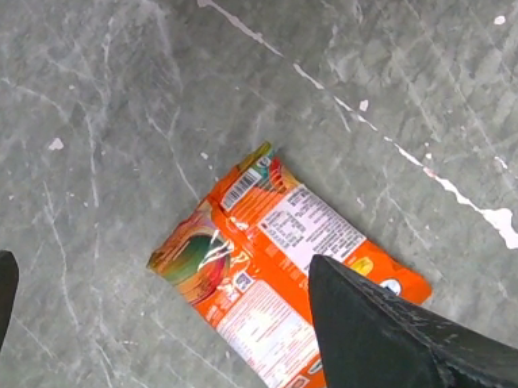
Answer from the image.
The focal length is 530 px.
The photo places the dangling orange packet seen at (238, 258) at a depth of 15 inches.
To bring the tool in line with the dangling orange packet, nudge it right.
